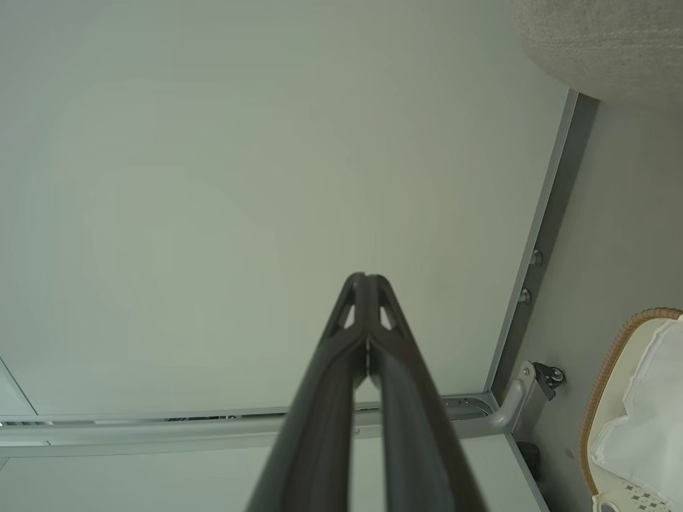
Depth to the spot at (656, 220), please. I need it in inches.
19.1 in

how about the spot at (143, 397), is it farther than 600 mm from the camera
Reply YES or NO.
YES

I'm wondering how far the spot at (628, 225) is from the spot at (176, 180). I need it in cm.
74.9 cm

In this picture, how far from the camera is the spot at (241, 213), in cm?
63.5 cm

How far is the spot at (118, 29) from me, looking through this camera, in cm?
48.9 cm

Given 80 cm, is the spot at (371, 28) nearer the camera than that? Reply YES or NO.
YES

